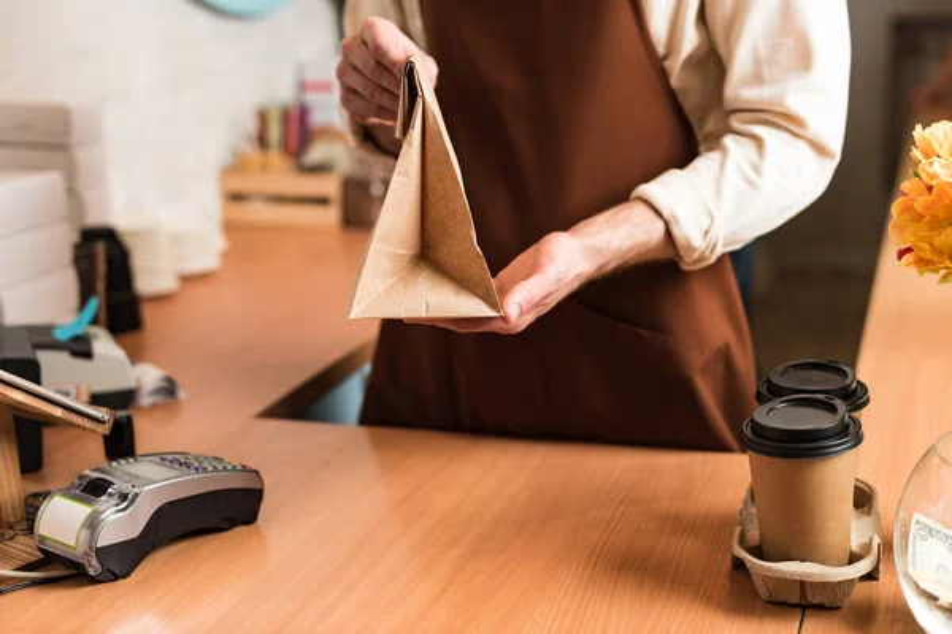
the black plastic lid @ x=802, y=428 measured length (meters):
0.1
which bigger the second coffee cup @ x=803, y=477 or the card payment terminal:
card payment terminal
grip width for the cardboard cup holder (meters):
0.1
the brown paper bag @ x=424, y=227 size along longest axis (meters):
0.2
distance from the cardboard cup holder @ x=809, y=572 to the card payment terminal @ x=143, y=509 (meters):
0.5
